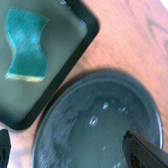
the green tray at x=89, y=28 offset left or right of the gripper (meters; positive means right) ... 0.051
forward distance from the gripper tips along the tool axis to the green tray at x=89, y=28 (meters) ... 0.291
Vertical direction from the gripper axis to the green tray at x=89, y=28 in wrist view ... up
